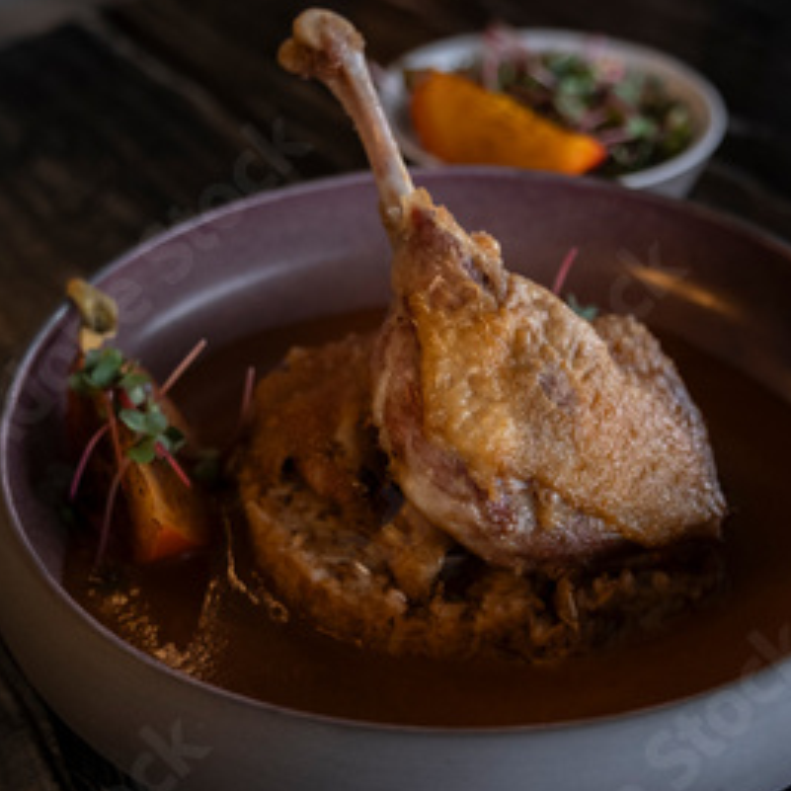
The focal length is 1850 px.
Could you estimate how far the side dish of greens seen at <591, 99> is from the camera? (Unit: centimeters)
About 61.2 centimeters
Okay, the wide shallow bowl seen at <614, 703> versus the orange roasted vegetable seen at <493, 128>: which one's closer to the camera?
The wide shallow bowl
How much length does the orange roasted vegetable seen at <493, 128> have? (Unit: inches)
About 2.4 inches
